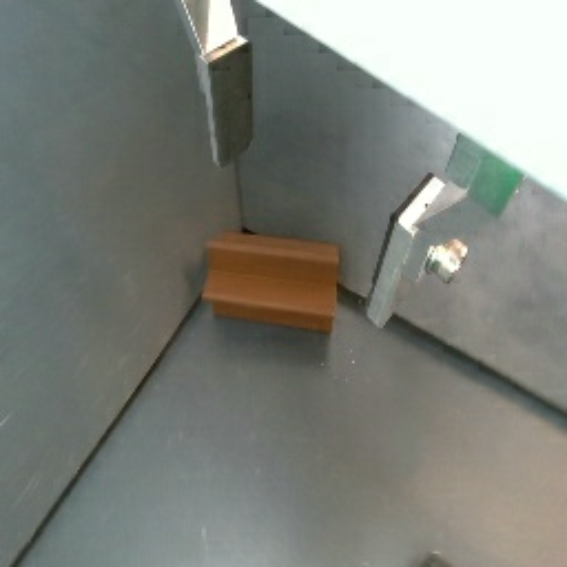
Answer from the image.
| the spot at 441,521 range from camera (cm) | 21.8 |
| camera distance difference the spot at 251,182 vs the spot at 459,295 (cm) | 6.1 |
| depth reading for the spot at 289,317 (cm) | 27.7 |
